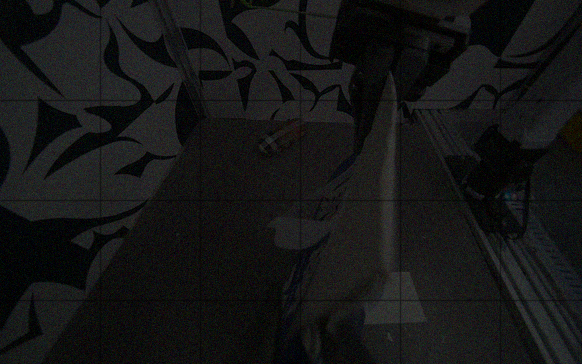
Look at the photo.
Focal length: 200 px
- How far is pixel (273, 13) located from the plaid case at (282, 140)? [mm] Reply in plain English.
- approx 302 mm
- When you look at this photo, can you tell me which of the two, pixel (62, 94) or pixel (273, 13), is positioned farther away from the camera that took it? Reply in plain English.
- pixel (273, 13)
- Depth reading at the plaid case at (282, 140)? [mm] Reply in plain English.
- I'd estimate 557 mm.
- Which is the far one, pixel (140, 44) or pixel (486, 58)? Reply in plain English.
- Pixel (486, 58).
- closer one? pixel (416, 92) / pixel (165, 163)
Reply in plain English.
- pixel (416, 92)
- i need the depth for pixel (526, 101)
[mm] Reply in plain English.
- Pixel (526, 101) sits about 321 mm away.
